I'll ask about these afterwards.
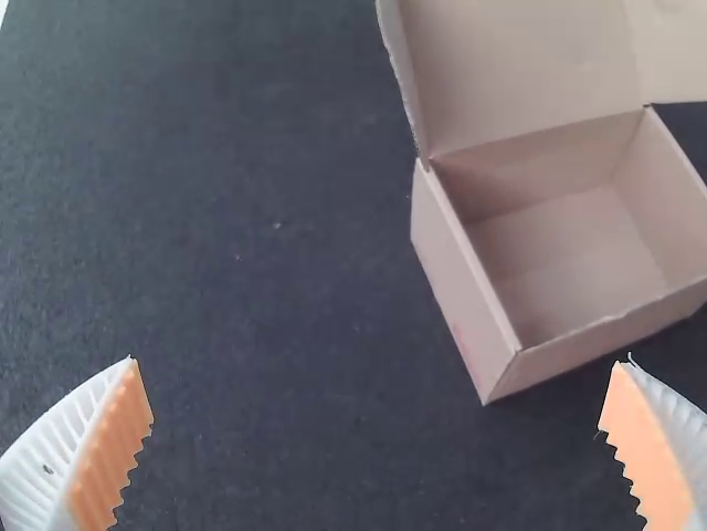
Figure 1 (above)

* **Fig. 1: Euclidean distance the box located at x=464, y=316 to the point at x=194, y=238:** 19.9 cm
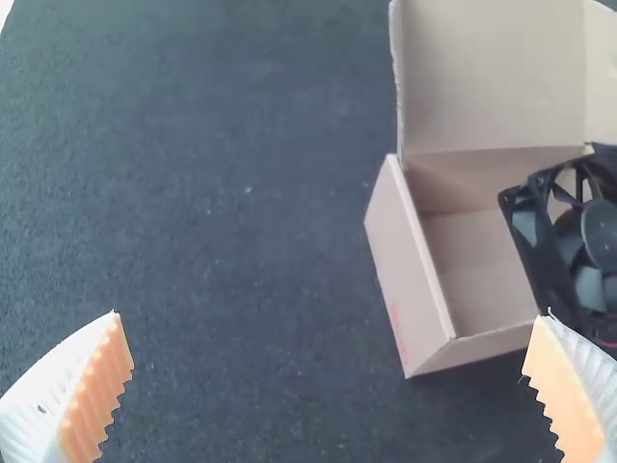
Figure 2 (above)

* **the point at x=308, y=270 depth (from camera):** 38.7 cm
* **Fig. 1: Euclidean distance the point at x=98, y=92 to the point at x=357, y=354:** 35.3 cm
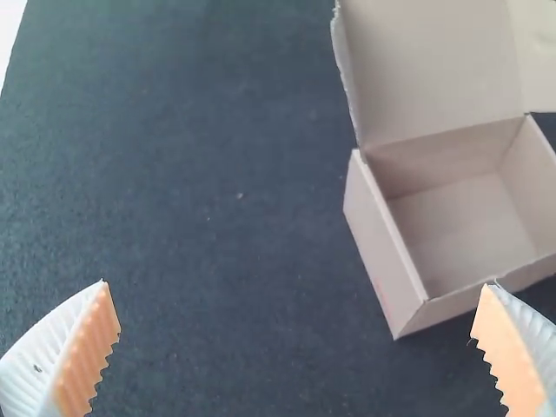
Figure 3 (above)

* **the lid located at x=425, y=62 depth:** 33.3 cm
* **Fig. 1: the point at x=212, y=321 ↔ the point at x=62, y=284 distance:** 12.9 cm
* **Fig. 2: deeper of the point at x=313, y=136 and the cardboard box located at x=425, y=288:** The point at x=313, y=136
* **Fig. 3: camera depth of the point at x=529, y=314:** 10.9 cm
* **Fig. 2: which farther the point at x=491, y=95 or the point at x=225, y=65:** The point at x=225, y=65
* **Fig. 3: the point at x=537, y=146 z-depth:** 37.1 cm
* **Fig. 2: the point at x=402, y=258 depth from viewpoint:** 33.8 cm
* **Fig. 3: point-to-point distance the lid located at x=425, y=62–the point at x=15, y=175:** 43.0 cm
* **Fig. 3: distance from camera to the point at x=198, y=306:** 38.0 cm
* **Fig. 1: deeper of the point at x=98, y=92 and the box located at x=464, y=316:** The point at x=98, y=92
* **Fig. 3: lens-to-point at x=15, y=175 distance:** 44.1 cm
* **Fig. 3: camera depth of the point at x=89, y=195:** 42.9 cm
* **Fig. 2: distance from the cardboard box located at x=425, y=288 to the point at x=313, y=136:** 19.6 cm
